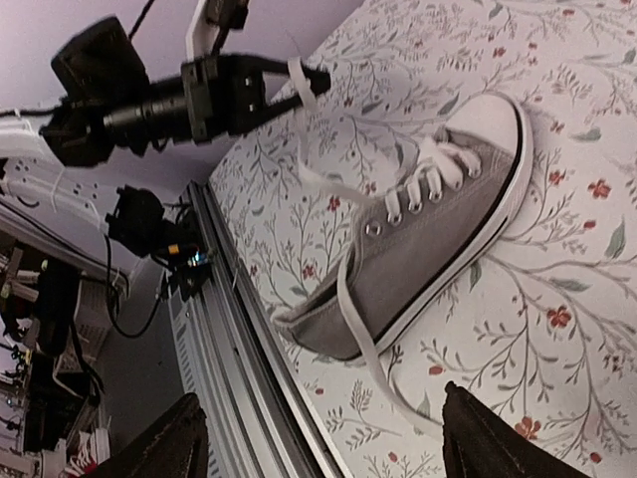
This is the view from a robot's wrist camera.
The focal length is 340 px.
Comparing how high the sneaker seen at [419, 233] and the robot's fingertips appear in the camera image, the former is higher.
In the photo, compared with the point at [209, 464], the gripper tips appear higher.
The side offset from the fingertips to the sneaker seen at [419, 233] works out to 0.065 meters to the right.
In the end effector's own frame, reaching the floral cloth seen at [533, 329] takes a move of 0.135 meters to the right, 0.043 meters down and 0.076 meters forward.
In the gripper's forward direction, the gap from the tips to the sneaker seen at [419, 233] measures 0.134 meters.
